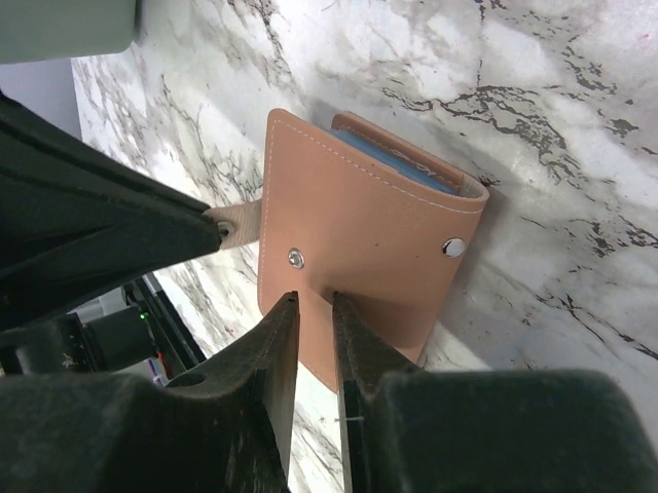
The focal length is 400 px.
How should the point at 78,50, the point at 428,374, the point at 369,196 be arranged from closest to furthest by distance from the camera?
the point at 428,374 < the point at 369,196 < the point at 78,50

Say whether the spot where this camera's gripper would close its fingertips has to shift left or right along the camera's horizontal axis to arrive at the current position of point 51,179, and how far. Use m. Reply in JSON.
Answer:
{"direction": "left", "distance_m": 0.077}

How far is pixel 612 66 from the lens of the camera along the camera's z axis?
3.52 inches

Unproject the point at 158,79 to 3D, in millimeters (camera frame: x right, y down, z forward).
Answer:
(-120, -118, 276)

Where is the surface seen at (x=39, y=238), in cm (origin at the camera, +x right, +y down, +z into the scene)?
(-9.6, -0.3, 13.0)

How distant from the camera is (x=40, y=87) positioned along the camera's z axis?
1.603ft

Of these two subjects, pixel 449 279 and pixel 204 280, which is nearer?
pixel 449 279

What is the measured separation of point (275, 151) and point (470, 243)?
76mm

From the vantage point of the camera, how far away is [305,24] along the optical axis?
0.515 ft

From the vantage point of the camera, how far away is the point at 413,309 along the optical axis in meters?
0.132

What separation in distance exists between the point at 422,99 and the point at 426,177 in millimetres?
25

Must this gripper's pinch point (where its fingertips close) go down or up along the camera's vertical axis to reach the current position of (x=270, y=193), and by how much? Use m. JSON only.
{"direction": "up", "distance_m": 0.041}

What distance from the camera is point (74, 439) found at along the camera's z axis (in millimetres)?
30

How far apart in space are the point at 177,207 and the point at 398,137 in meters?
0.085

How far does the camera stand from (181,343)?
0.415m

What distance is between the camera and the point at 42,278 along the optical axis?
0.139 meters

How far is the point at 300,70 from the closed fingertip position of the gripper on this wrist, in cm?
9.6

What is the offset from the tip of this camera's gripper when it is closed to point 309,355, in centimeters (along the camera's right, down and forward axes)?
(-0.4, 2.6, 2.5)

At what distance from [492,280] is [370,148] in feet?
0.196

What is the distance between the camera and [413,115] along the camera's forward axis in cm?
13.2

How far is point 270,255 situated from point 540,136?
0.109m

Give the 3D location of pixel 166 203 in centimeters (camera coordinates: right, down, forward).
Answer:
(-6.2, -1.7, 14.9)

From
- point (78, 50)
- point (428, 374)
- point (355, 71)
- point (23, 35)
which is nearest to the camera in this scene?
point (428, 374)

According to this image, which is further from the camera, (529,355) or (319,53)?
(319,53)

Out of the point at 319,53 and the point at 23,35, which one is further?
the point at 23,35

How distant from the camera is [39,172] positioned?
4.54 inches

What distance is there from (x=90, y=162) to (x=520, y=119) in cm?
13.4
